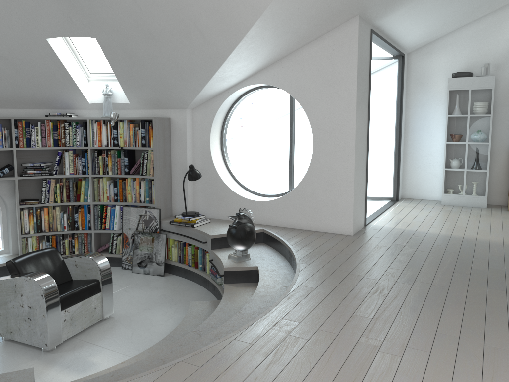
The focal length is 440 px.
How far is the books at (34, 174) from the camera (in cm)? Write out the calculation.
Opposite edges: (19, 174), (51, 172)
Real size ≈ 43.6 cm
Apparent size = √((51 − 19)² + (174 − 172)²) = 32 px
Depth = focal length × real size ÷ apparent size = 440 × 43.6 ÷ 32 = 599.5 cm
